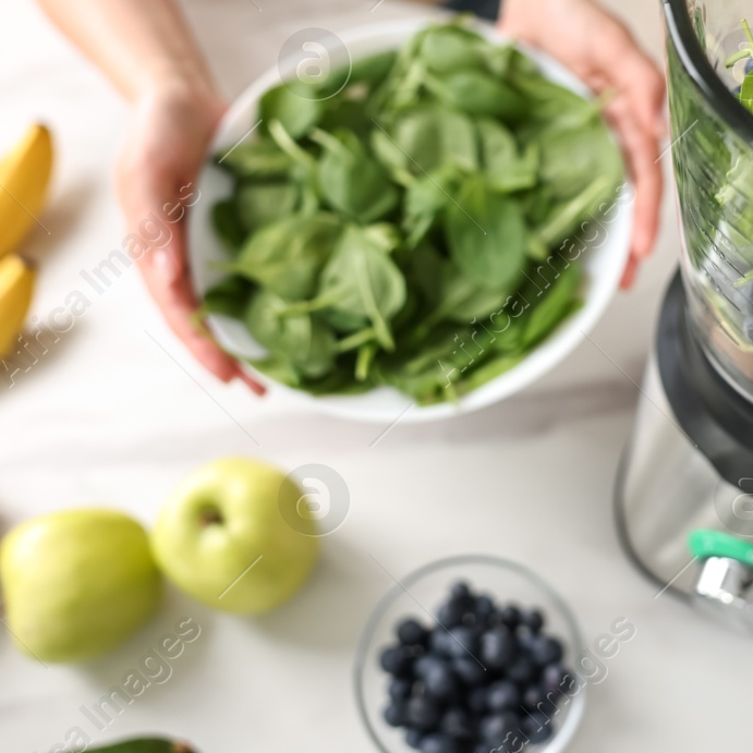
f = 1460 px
Would you say the white bowl located at column 393, row 399 lies more than 200 cm from where the camera is?

Nope.

In the actual world, the white bowl located at column 393, row 399 is how far from point column 723, row 388? No need to be exact. Reply in plain English.

The white bowl located at column 393, row 399 and point column 723, row 388 sit about 18 cm from each other.

Tell me the distance from the camera to point column 203, row 263. No need to be exact. Reply in plain English.

Point column 203, row 263 sits 73 cm from the camera.

Taking depth into account, what's the distance between point column 203, row 263 and point column 89, row 116? No need to be exact. Reply in plain English.

The actual distance between point column 203, row 263 and point column 89, row 116 is close to 20 cm.

More than 41 cm between the camera and point column 723, row 388?

Yep.

Which is closest to the camera between point column 397, row 401 and point column 89, row 116? Reply in plain English.

Comparing point column 397, row 401 and point column 89, row 116, the smaller distance from the camera belongs to point column 397, row 401.

